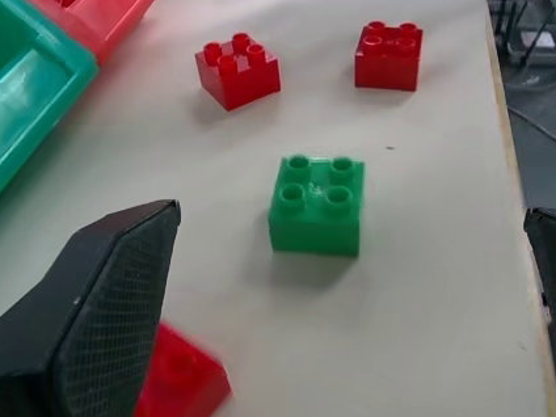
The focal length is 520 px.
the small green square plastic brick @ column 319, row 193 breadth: 3 cm
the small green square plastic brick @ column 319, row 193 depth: 19 cm
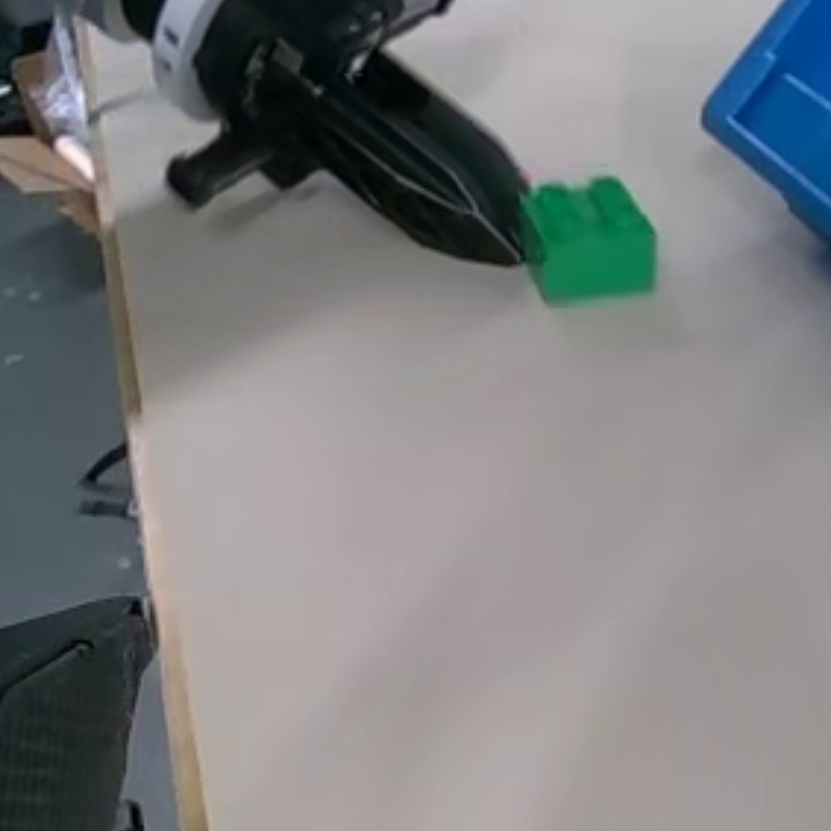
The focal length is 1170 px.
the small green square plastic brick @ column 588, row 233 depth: 32 cm
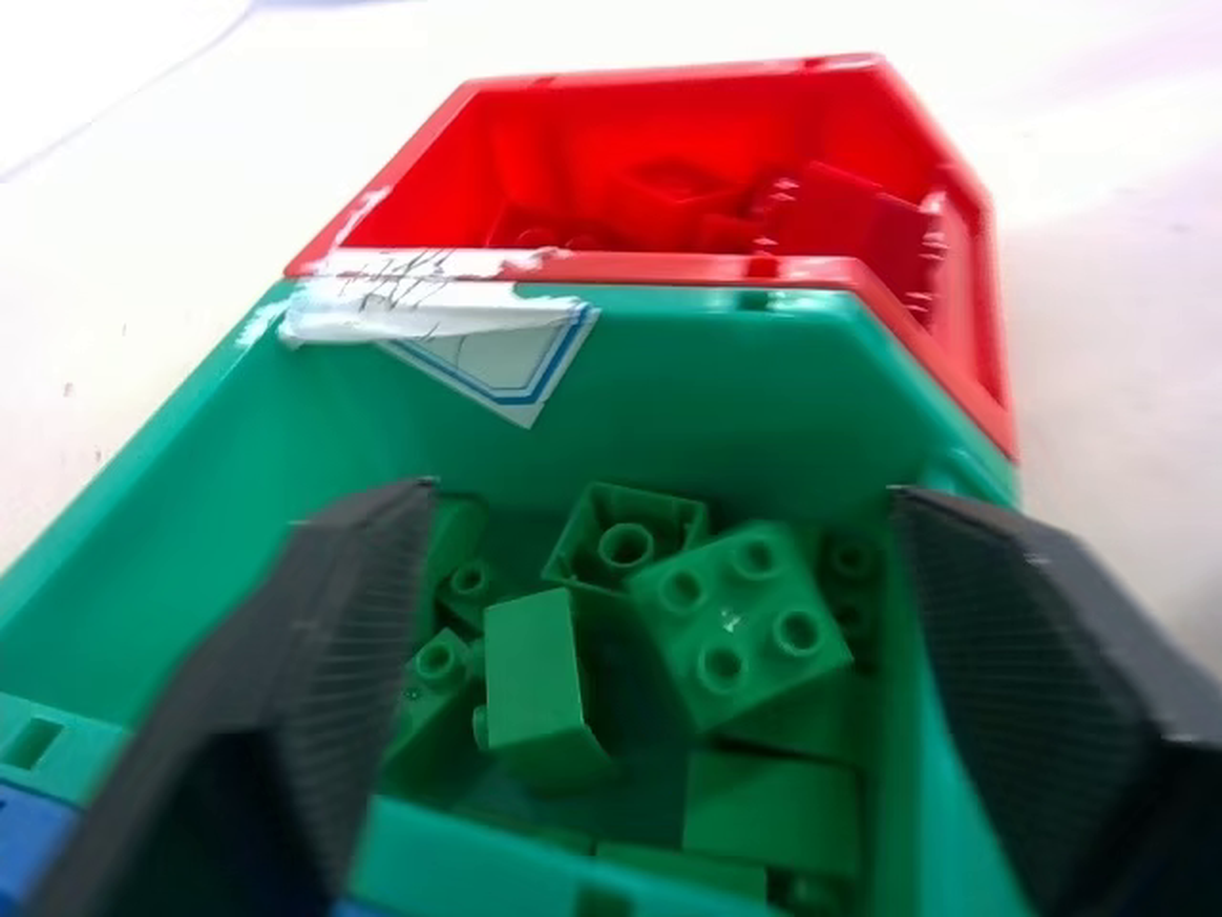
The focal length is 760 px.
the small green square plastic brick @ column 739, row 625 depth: 15 cm
